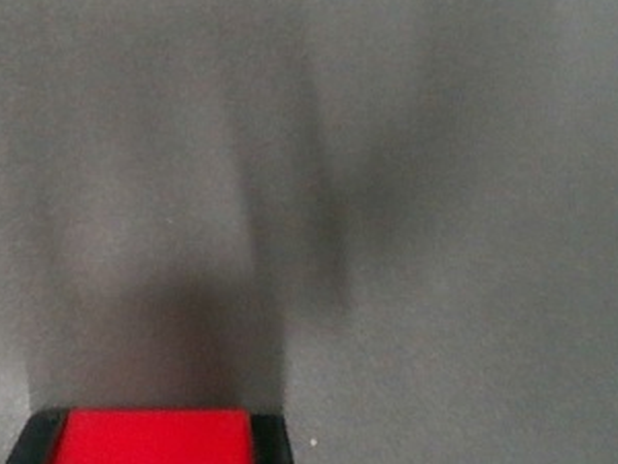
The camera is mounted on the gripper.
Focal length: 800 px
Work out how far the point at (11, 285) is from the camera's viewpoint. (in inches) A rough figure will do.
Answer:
Around 6 in.
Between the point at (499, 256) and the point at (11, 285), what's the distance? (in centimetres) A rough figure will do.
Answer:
Around 10 cm.
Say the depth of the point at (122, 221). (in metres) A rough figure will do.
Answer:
Around 0.14 m.
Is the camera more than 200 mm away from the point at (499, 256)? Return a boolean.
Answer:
False
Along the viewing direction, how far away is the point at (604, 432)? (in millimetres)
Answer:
Around 188 mm.
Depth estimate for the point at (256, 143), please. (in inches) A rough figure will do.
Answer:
Around 6 in.
